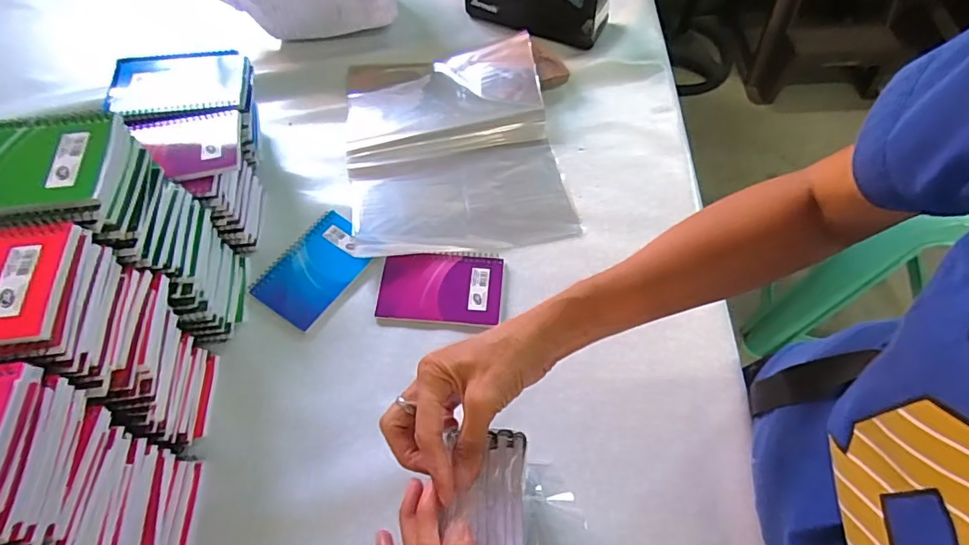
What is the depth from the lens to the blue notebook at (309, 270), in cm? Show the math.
Edges: (351, 223), (269, 309)
Actual size across the view: about 13.1 cm
Size in pixels = sqrt((351 - 269)^2 + (309 - 223)^2) = 119 px
Focal length: about 520 px
Depth = focal length * actual size / size in pixels = 520 * 13.1 / 119 = 57.2 cm
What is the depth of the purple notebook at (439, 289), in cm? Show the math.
Edges: (379, 284), (502, 293)
Actual size across the view: about 13.4 cm
Size in pixels = sqrt((502 - 379)^2 + (293 - 284)^2) = 123 px
Depth = focal length * actual size / size in pixels = 520 * 13.4 / 123 = 56.7 cm
